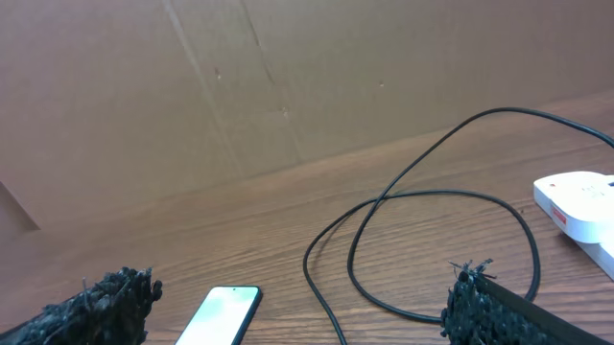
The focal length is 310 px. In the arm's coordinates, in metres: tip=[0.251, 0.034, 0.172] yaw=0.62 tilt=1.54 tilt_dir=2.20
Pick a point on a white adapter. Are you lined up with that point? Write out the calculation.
White adapter: pixel (572, 195)
Where the gripper would land if lowered vertically: below the picture
Error right in the picture ~ 0.197 m
Error up in the picture ~ 0.160 m
Picture right, in the arm's axes = (cos(yaw), sin(yaw)) = (cos(0.62), sin(0.62)) = (0.814, 0.581)
Picture up, in the arm's axes = (-sin(yaw), cos(yaw)) = (-0.581, 0.814)
Move = error right * picture right + error up * picture up = 0.197 * (0.814, 0.581) + 0.160 * (-0.581, 0.814) = (0.067, 0.245) m
New position = tip + move = (0.251, 0.034) + (0.067, 0.245) = (0.318, 0.279) m
Length of the move = sqrt(0.067**2 + 0.245**2) = 0.254 m
Lined up (within 0.02 m)? 0.254 >= 0.02, so no
